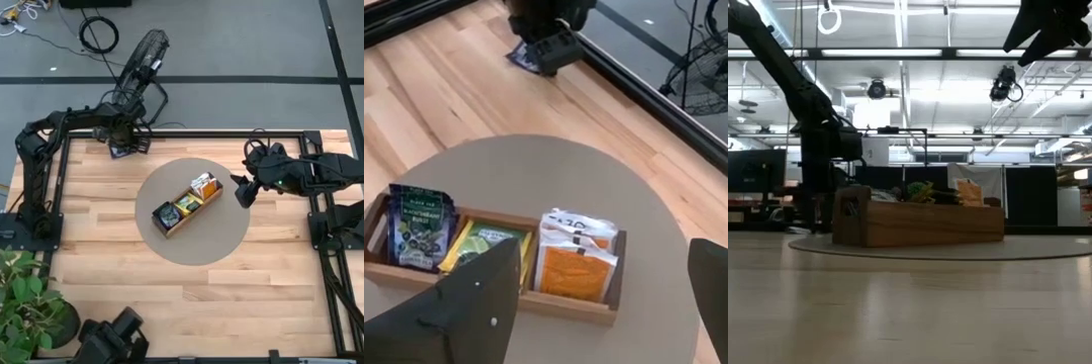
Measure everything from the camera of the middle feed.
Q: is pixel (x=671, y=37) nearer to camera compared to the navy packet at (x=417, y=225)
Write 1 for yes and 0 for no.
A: 0
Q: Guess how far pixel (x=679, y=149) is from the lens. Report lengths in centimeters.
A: around 45.5 cm
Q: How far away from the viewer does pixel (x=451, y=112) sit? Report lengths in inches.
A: around 20.2 in
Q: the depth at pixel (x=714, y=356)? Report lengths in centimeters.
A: around 32.4 cm
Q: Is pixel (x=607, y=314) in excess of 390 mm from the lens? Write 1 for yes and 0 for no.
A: 0
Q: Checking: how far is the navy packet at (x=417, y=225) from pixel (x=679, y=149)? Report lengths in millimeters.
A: around 317 mm
